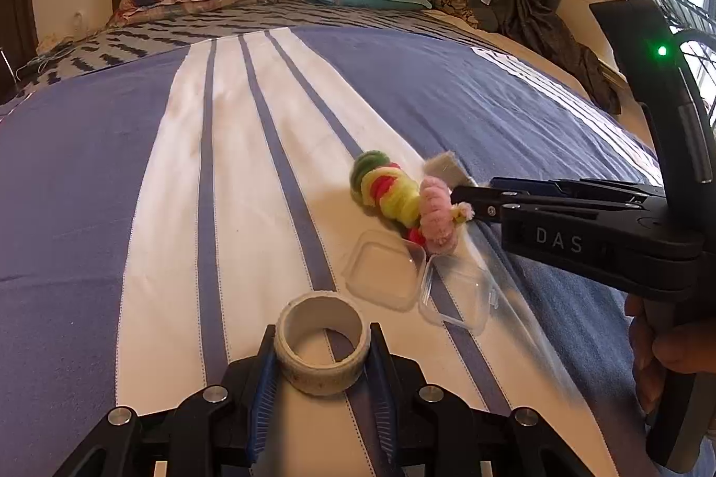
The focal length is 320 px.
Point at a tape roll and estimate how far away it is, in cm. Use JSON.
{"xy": [316, 311], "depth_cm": 12.2}
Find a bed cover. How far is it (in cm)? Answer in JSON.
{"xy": [113, 240], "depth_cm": 16.0}
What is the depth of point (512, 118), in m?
0.32
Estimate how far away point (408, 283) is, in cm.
15.1
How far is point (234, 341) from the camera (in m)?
0.13
